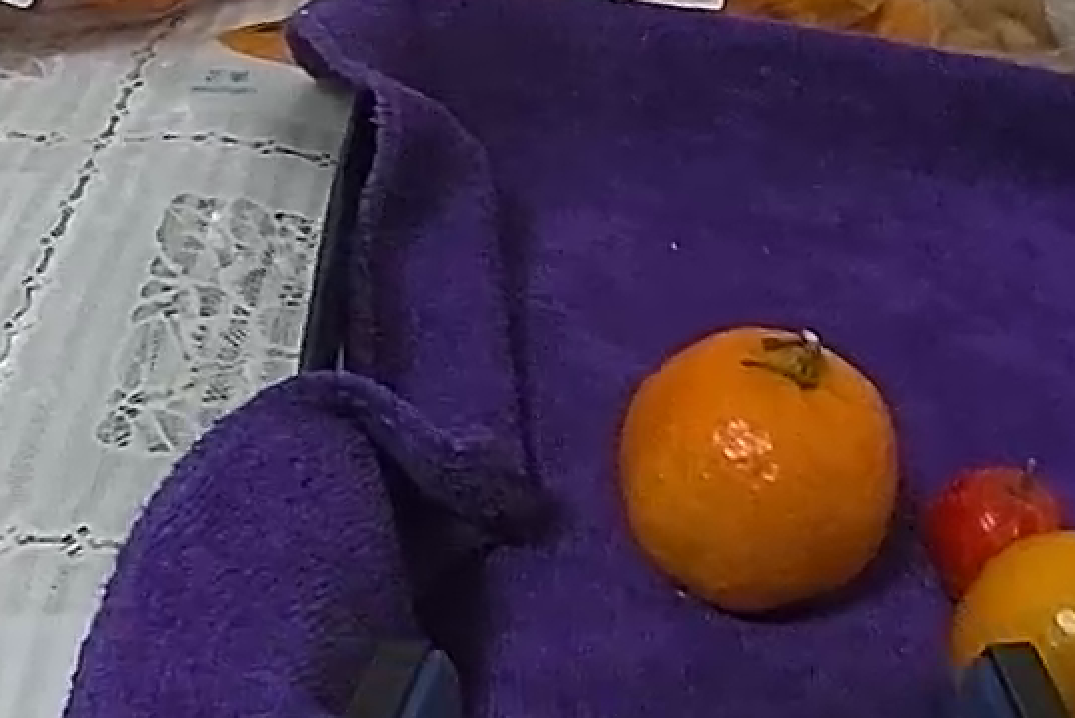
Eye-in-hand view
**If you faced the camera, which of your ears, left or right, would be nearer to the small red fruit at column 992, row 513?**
Left.

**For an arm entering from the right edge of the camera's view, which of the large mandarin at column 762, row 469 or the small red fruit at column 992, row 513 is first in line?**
The small red fruit.

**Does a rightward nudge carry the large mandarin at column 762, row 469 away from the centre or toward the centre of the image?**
Away from the centre.

